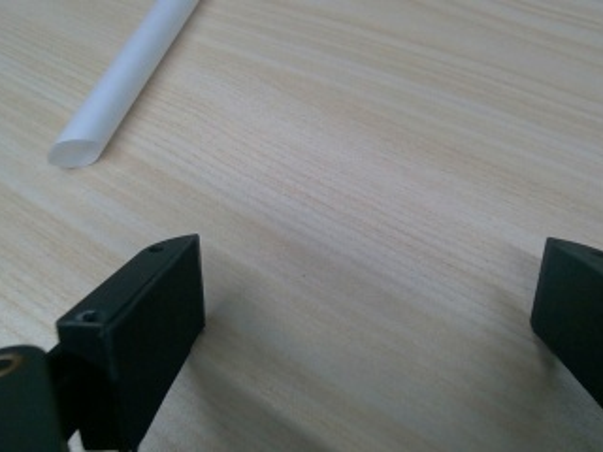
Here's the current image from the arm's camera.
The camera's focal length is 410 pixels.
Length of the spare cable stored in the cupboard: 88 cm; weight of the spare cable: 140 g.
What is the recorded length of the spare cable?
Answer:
The recorded length of the spare cable is 88 cm.
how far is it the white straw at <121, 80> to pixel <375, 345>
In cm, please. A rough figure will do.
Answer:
Around 11 centimeters, point to point.
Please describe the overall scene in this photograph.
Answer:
The photograph shows a pale surface with a wood-grain pattern, viewed from above at an angle. A white, tube-like object lies on it towards the upper left. Two dark gripper jaws enter the view from the lower left and the right, with an empty area of the surface between them.
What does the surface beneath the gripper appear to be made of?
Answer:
Light wood or wood-effect laminate.
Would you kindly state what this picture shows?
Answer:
The picture shows two dark gripper jaws above a light wood-grain surface on which a white, tube-like object is lying.
